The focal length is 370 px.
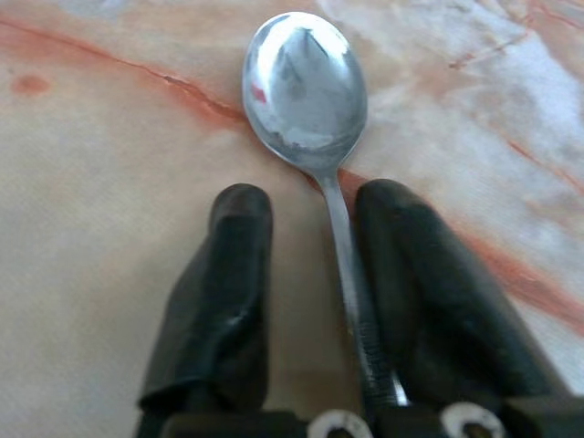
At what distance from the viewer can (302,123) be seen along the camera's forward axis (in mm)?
116

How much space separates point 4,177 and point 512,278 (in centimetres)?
14.5

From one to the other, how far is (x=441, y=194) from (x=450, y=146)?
0.02 metres

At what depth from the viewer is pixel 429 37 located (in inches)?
6.06

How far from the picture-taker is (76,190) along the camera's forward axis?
0.10 metres

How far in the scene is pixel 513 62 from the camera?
0.15 meters

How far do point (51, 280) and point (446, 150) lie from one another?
0.12 metres

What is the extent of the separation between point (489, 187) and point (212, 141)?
0.09m

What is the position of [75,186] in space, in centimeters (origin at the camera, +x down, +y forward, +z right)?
(-0.8, 10.4, -6.1)

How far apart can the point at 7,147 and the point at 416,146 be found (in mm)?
126

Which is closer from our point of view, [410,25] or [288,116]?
[288,116]

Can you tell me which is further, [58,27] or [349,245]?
[58,27]

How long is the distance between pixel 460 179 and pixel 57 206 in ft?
0.39

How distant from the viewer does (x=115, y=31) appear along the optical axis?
5.27 inches

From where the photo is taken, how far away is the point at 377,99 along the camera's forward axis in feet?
0.43

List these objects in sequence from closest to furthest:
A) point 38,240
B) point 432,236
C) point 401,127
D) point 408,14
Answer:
point 432,236
point 38,240
point 401,127
point 408,14

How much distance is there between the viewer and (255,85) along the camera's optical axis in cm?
11.8

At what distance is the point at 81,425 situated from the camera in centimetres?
7.5

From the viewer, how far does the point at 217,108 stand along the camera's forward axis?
0.389ft

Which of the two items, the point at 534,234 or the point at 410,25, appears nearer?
the point at 534,234

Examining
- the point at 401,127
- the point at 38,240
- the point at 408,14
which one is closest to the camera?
the point at 38,240

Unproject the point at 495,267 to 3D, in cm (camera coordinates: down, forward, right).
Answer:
(1.5, 10.3, 5.6)

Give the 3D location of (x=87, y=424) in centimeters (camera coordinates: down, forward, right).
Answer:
(4.3, 7.5, -4.2)
